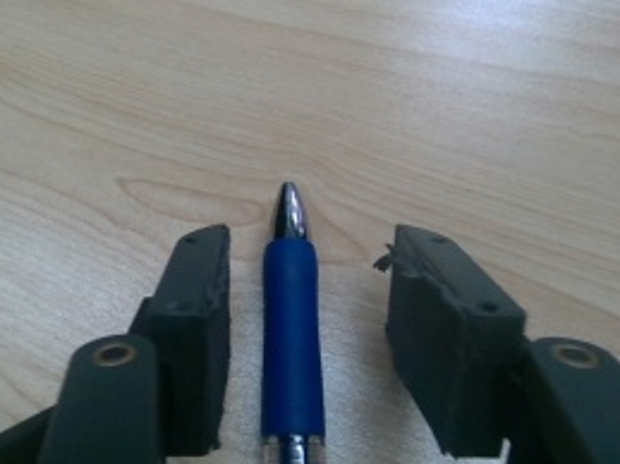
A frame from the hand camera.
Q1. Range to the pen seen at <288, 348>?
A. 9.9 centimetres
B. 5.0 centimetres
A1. A. 9.9 centimetres

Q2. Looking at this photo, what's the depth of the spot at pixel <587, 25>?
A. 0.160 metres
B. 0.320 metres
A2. A. 0.160 metres

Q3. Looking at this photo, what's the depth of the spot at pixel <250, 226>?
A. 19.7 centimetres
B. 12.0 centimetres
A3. B. 12.0 centimetres

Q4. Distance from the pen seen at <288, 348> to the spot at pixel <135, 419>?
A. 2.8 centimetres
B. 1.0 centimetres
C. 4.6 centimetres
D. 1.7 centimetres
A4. C. 4.6 centimetres

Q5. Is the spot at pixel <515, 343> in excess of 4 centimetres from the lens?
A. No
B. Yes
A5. B. Yes

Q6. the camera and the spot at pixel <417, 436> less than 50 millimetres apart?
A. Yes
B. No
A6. B. No

